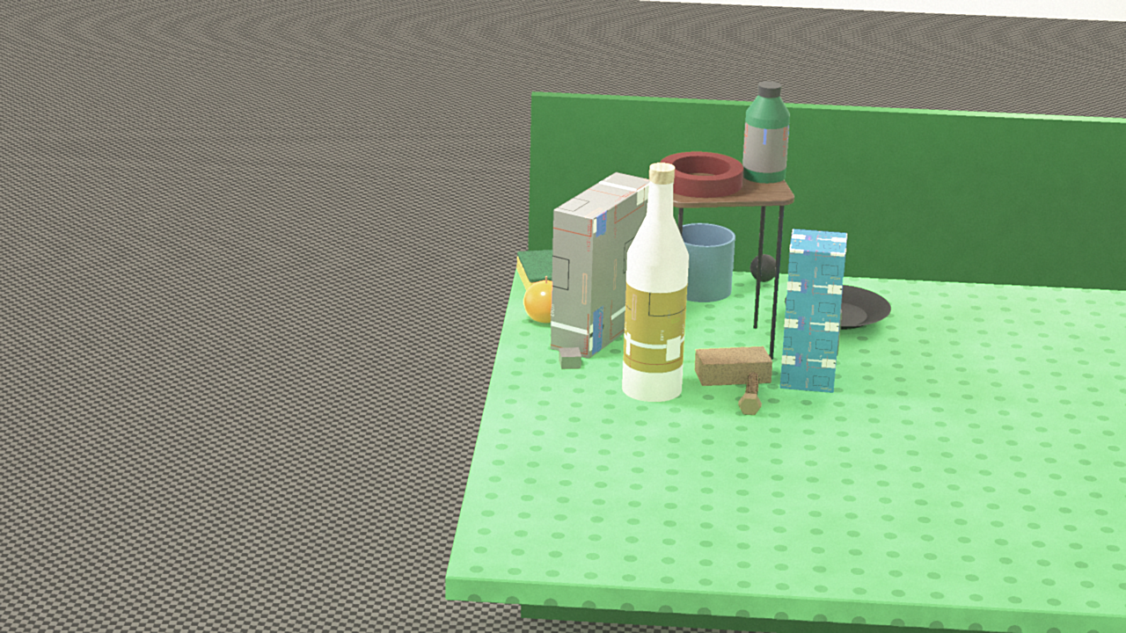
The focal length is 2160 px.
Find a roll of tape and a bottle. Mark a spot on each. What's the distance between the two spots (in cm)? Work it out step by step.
Roll of tape: at (706, 164), depth ≈ 282.7 cm
Bottle: at (766, 136), depth ≈ 277.8 cm
Offset in the image plane ≈ 8.1 cm
Depth offset = 282.7 - 277.8 = 4.9 cm
Distance = √(offset in the image plane² + depth offset²) = √(8.1² + 4.9²) = 9.5 cm
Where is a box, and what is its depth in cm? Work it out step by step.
Pixel: (732, 365)
Edge pixels: (694, 367), (771, 364)
Apparent size = √((771 - 694)² + (367 - 364)²) = 77 px
Physical size ≈ 10.0 cm
Depth = focal length · physical size / apparent size = 2160 · 10.0 / 77 = 280.5 cm
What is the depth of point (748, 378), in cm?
276.0
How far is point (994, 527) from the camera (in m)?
2.456
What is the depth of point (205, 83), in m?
6.451
